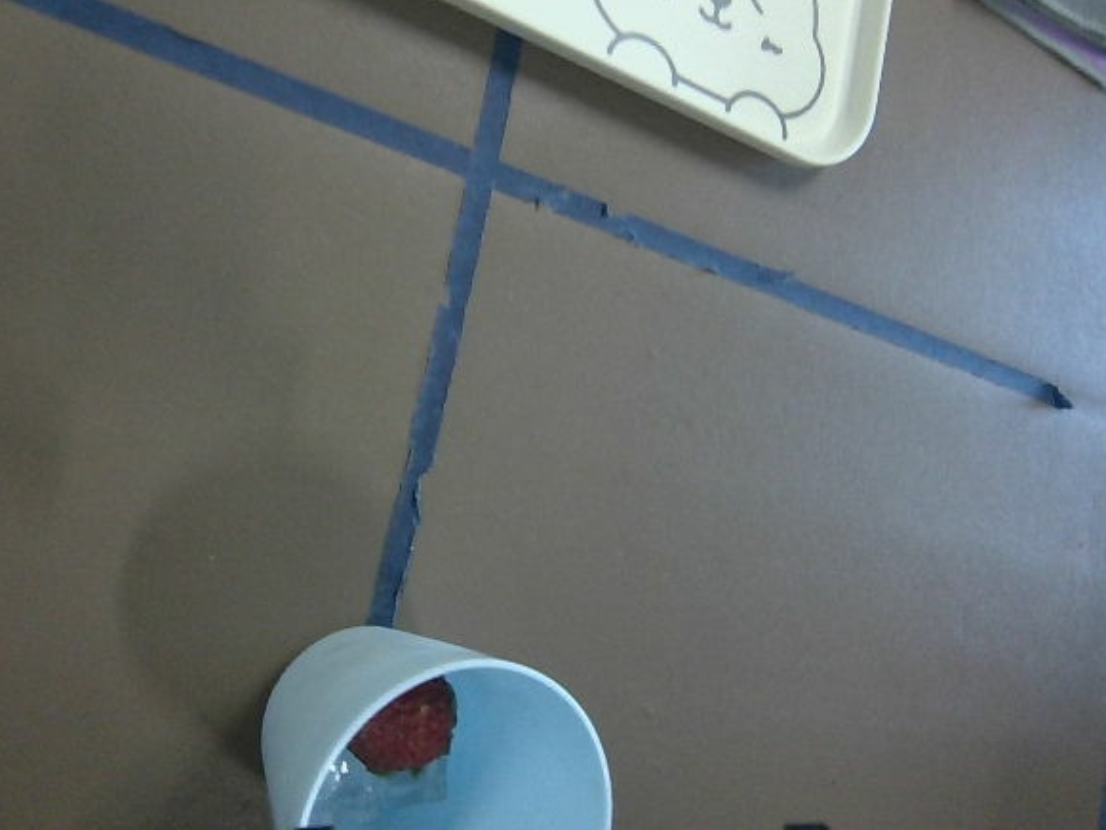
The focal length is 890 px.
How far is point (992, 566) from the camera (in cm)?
39.7
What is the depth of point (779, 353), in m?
0.345
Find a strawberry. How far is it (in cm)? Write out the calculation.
Position in the image: (406, 735)
Opposite edges: (363, 764), (454, 703)
Span in pixels = √((454 - 363)² + (764 - 703)²) = 110 px
Physical span ≈ 3.1 cm
Distance from the camera = focal length · physical span / span in pixels = 890 · 3.1 / 110 = 25.1 cm
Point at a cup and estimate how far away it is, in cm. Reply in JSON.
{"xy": [524, 764], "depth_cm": 23.0}
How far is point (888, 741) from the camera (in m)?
0.365
